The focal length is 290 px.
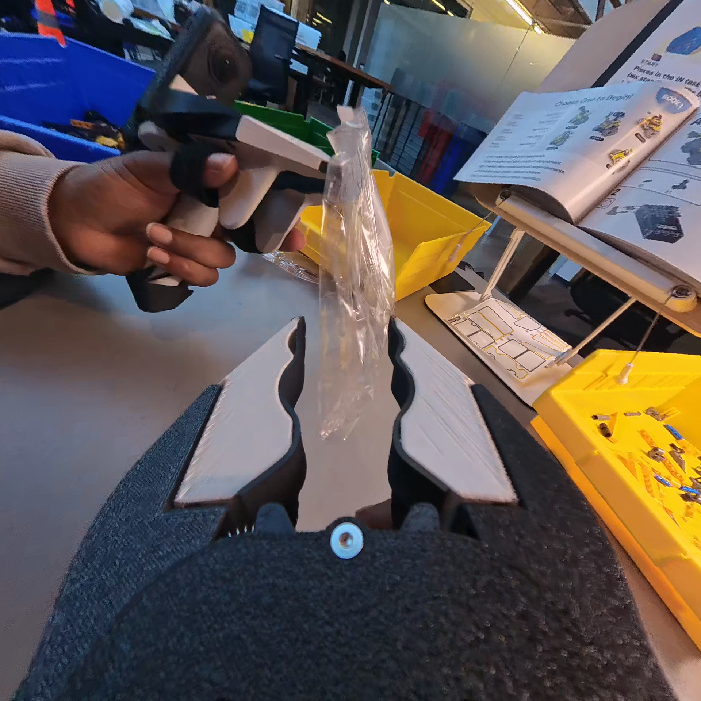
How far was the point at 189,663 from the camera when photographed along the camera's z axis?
3.9 centimetres

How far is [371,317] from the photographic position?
14.5 cm

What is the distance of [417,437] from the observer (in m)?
0.08

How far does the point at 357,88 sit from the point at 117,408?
3.72 metres

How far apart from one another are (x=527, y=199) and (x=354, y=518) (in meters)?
0.37

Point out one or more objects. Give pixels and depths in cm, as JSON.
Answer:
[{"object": "bag", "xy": [352, 288], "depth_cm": 14.1}, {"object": "open booklet", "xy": [588, 144], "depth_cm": 28.4}, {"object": "yellow bin", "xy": [428, 227], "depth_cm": 56.2}, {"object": "printed sheet", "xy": [504, 341], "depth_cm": 41.2}, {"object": "blue bin", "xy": [57, 87], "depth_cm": 45.2}, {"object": "grey table", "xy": [114, 379], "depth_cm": 21.0}]

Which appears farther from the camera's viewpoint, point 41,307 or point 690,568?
point 41,307

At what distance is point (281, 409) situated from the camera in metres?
0.08

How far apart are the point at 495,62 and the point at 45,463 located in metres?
5.21

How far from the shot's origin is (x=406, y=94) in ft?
14.90

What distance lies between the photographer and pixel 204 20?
19.6 cm

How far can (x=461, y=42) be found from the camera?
12.395 feet

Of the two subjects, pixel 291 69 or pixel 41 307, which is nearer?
pixel 41 307

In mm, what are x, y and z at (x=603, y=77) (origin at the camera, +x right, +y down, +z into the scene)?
(269, -290, 313)

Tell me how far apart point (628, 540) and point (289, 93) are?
4514 millimetres

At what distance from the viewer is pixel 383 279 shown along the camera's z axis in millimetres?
143

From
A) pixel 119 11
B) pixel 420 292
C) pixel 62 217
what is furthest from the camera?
pixel 119 11

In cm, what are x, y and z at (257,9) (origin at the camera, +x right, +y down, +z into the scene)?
(-116.0, -426.1, 367.3)
